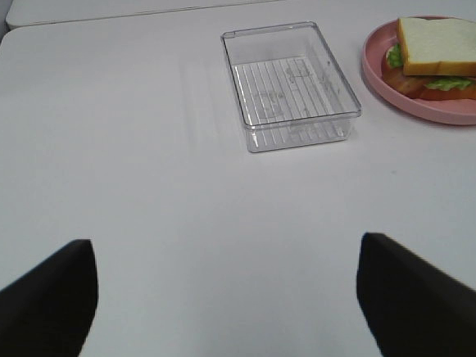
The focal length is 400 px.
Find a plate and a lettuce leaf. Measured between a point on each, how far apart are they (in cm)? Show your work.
Plate: at (461, 112), depth ≈ 49.5 cm
Lettuce leaf: at (443, 83), depth ≈ 49.9 cm
Difference across the image ≈ 4.1 cm
Depth difference = 49.9 − 49.5 = 0.4 cm
Total distance = √(difference across the image² + depth difference²) = √(4.1² + 0.4²) = 4.1 cm
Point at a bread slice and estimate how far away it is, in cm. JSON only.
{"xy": [437, 47], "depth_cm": 50.1}
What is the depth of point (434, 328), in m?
0.082
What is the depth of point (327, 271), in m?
0.372
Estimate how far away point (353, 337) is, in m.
0.334
